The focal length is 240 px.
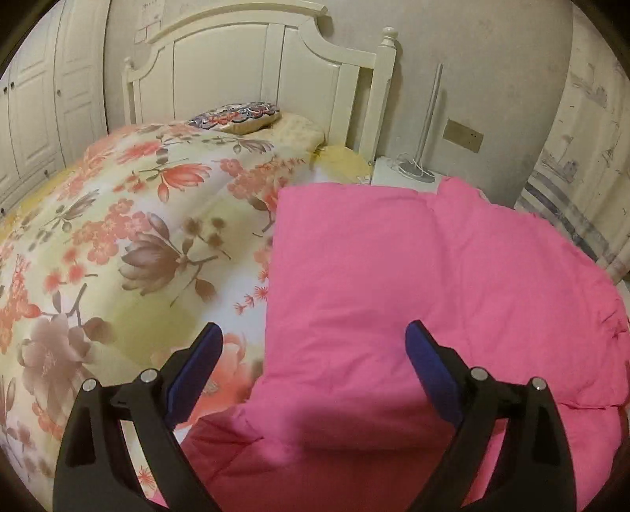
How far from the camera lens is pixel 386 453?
0.09 meters

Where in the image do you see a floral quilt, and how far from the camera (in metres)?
(117, 243), 0.146 metres

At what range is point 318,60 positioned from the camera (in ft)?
2.33

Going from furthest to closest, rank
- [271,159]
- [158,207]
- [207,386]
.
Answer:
[271,159] → [158,207] → [207,386]

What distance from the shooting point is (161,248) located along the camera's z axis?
16.6 cm

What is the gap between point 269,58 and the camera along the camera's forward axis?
2.435ft

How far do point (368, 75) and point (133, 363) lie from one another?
1.02 m

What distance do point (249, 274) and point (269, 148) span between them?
0.20 m

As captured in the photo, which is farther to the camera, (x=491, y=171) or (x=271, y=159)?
(x=491, y=171)

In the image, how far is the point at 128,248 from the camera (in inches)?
5.85

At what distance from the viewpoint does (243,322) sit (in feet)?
0.56

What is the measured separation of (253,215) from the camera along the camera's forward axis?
23.9 centimetres

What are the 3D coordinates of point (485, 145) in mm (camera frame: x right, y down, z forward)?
(724, -482, 757)

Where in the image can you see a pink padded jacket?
(412,283)

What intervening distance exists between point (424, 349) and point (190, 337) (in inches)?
5.80

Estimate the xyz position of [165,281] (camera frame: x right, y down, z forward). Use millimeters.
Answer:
(-110, 16, 157)

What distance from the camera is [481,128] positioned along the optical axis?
71.8 centimetres

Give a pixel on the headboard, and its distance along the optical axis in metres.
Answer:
(275, 66), 0.765 metres

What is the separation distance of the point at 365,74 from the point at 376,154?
1.151 ft

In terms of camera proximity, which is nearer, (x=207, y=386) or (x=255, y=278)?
(x=207, y=386)
